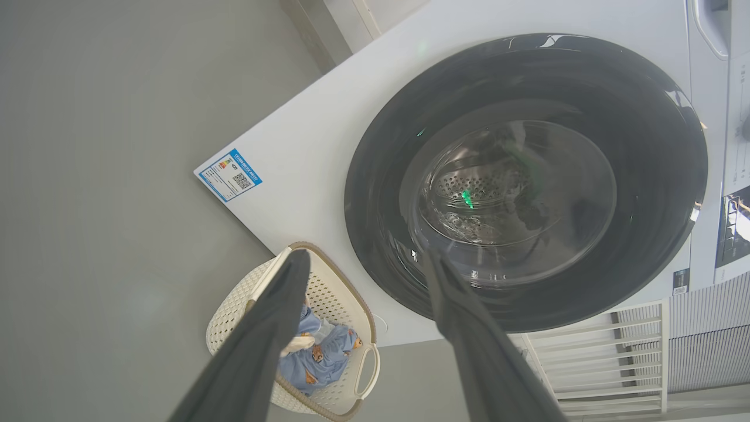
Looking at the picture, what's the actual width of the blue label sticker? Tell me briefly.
Close to 65 millimeters.
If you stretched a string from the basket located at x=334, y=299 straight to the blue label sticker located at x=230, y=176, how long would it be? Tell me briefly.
Roughly 310 millimeters.
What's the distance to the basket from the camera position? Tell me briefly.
The camera is 594 millimeters from the basket.
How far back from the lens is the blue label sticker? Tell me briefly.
Approximately 479 millimeters.
